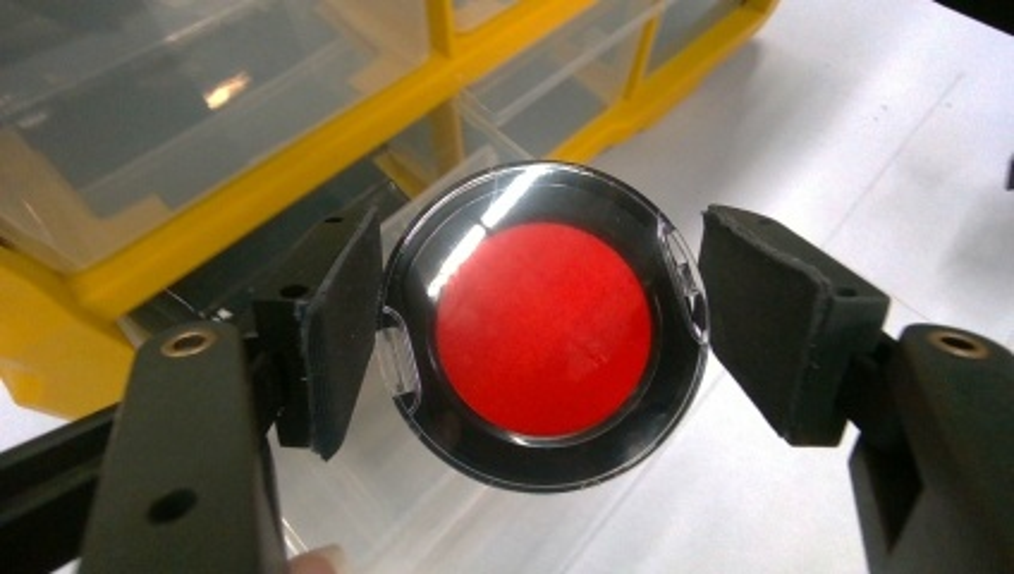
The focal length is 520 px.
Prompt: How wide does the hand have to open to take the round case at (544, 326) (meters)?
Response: About 0.055 m, judging by the image.

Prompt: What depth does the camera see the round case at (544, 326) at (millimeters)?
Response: About 88 mm from the camera.

